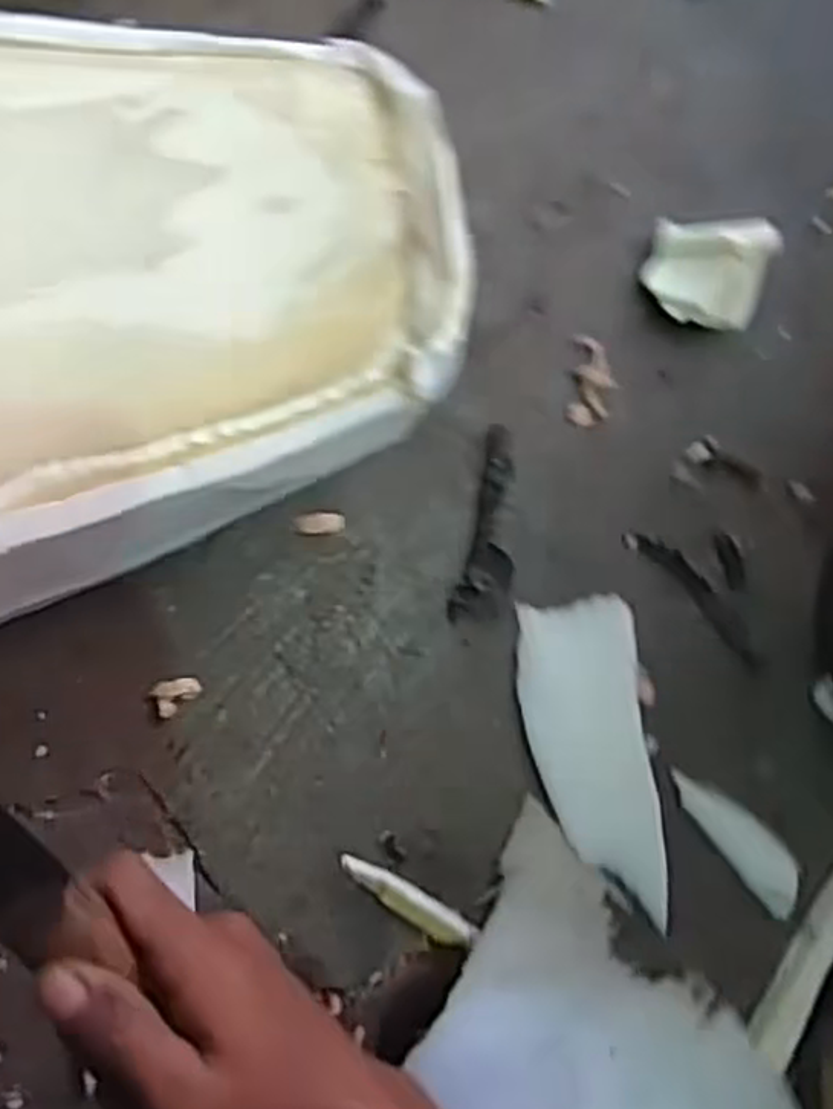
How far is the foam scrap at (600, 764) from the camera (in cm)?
57.8
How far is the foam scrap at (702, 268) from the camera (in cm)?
57.6
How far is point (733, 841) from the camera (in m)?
0.592
